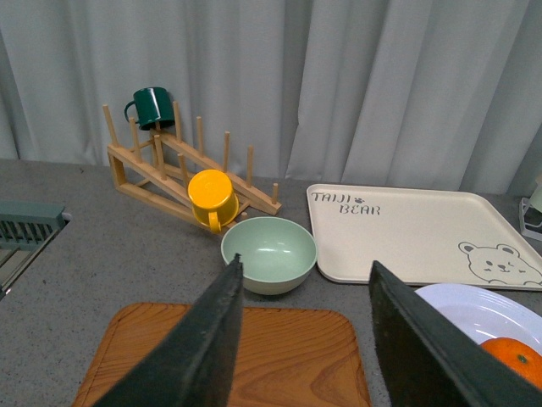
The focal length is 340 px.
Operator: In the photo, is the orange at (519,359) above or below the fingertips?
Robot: Below.
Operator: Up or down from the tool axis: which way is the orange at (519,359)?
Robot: Down.
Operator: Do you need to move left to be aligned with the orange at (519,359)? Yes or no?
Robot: No.
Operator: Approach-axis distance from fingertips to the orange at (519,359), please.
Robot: 143 mm.
